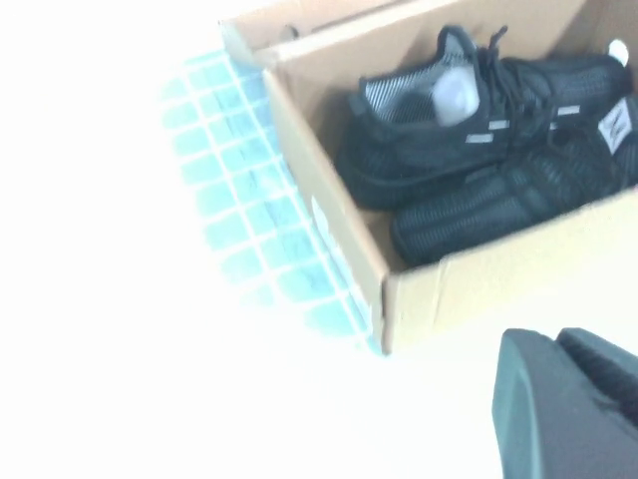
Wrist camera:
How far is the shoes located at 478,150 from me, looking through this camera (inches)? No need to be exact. 19 inches
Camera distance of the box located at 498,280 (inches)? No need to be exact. 17 inches
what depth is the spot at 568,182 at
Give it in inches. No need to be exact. 19 inches
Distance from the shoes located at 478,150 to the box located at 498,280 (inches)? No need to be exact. 4 inches
